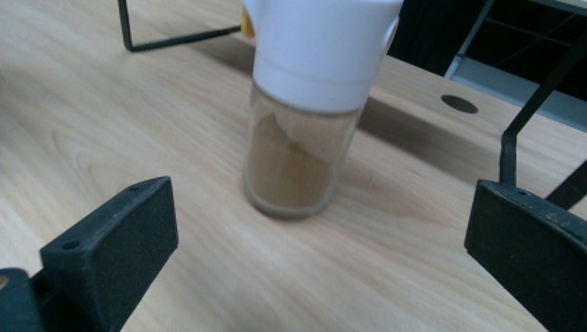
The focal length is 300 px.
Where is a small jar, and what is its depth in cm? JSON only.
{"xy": [298, 141], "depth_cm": 11.7}
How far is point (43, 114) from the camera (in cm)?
17.3
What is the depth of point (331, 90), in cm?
10.1
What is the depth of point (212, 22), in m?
0.359
